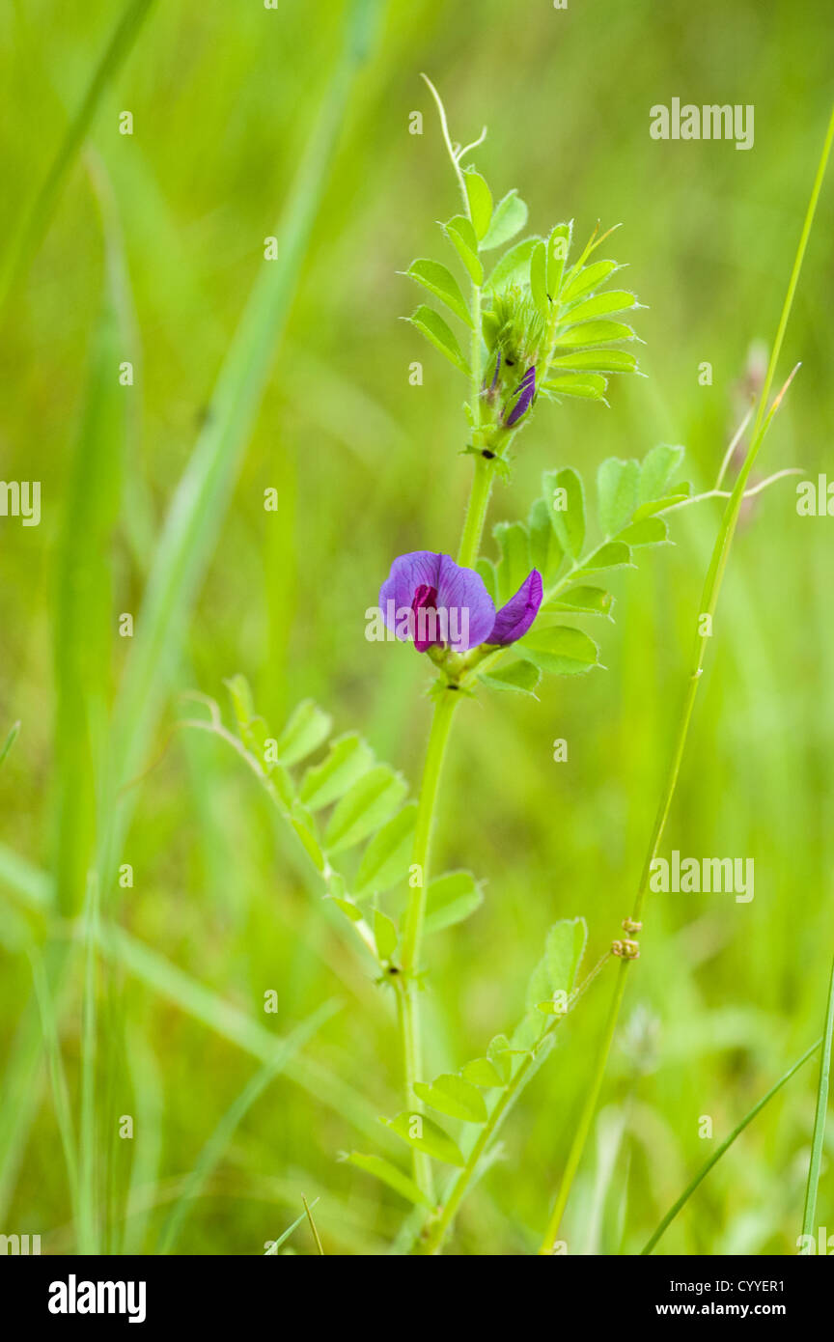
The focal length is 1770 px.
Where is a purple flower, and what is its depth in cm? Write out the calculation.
Position in the image: (452, 604)
Opposite edges: (379, 594), (535, 616)
Size in pixels = sqrt((535 - 379)^2 + (616 - 594)^2) = 158 px
True size: about 1.8 cm
Distance = focal length * true size / size in pixels = 1770 * 1.8 / 158 = 20.2 cm
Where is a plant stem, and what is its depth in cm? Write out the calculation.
Position in the image: (420, 910)
Opposite edges: (416, 1180), (448, 688)
Size in pixels = sqrt((448 - 416)^2 + (1180 - 688)^2) = 493 px
True size: about 6.0 cm
Distance = focal length * true size / size in pixels = 1770 * 6.0 / 493 = 21.5 cm
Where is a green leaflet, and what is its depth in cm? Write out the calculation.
Position in the image: (386, 853)
Opposite edges: (359, 898), (416, 802)
Size in pixels = sqrt((416 - 359)^2 + (898 - 802)^2) = 112 px
True size: about 1.5 cm
Distance = focal length * true size / size in pixels = 1770 * 1.5 / 112 = 23.7 cm
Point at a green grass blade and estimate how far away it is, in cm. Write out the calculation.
Position in the image: (86, 585)
Opposite edges: (65, 912), (97, 172)
Size in pixels = sqrt((97 - 65)^2 + (912 - 172)^2) = 741 px
True size: about 12.8 cm
Distance = focal length * true size / size in pixels = 1770 * 12.8 / 741 = 30.6 cm
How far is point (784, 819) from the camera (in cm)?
37.1
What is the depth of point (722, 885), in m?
0.372
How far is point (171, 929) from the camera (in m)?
0.354
